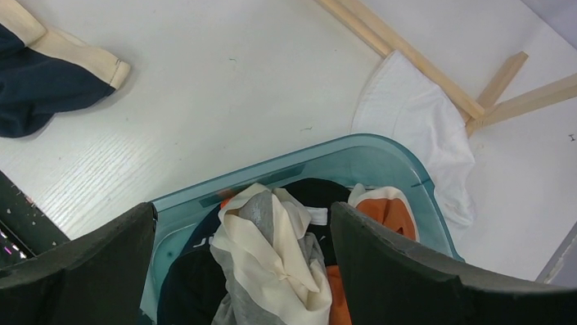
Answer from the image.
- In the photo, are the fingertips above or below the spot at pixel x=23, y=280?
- Above
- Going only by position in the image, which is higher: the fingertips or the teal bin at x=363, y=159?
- The teal bin at x=363, y=159
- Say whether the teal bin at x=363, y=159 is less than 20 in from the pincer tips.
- Yes
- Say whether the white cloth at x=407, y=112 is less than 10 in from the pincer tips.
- No
